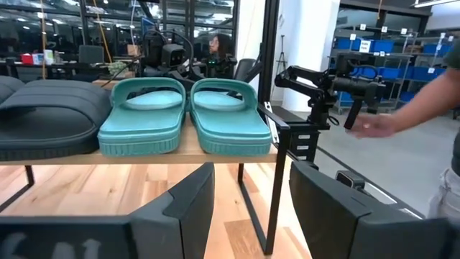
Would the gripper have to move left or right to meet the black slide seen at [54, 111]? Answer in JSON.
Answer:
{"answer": "left"}
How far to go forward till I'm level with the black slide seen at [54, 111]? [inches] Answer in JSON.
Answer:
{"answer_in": 5.5}
